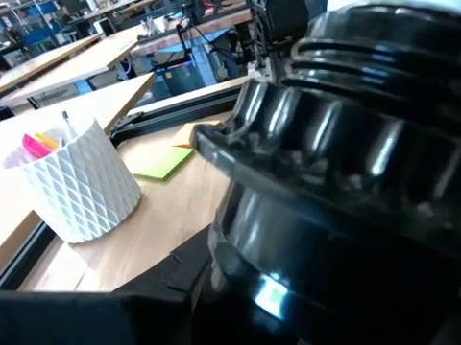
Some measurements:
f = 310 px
A string stretched from the surface at x=82, y=260 to the ribbed black socket seen at x=395, y=163 would measure 39.6 centimetres.
The distance between the camera and the ribbed black socket seen at x=395, y=163 comes out to 5.6 centimetres.
The segment joining the surface at x=232, y=20 and the surface at x=222, y=190 has a length of 179.0 centimetres.
Given the surface at x=222, y=190 and the surface at x=152, y=131, the farther one from the lens is the surface at x=152, y=131.
